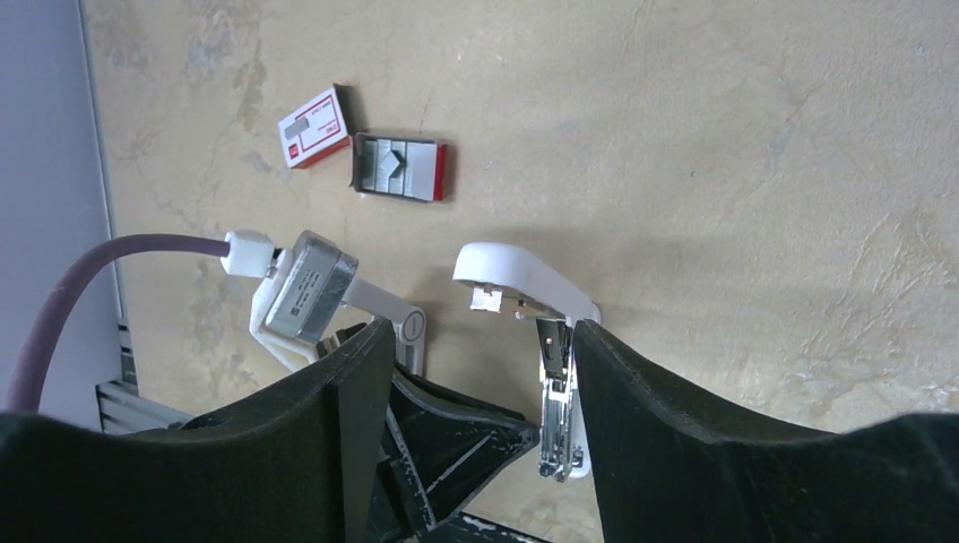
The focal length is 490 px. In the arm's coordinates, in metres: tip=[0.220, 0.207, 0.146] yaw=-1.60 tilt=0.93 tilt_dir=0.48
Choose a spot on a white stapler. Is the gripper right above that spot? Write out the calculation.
White stapler: at (520, 289)
Where the gripper would land: (625, 282)
Gap right in the image ≈ -0.007 m
Gap up in the image ≈ 0.008 m
Image right, in the arm's axes = (cos(yaw), sin(yaw)) = (cos(-1.60), sin(-1.60)) = (-0.029, -1.000)
Image up, in the arm's axes = (-sin(yaw), cos(yaw)) = (1.000, -0.029)
Move = gap right × image right + gap up × image up = -0.007 × (-0.029, -1.000) + 0.008 × (1.000, -0.029) = (0.008, 0.007) m
Target = tip + move = (0.220, 0.207) + (0.008, 0.007) = (0.228, 0.214) m
Distance to move = √(0.008² + 0.007²) = 0.011 m
Lined up (within 0.02 m)? 0.011 < 0.02, so yes
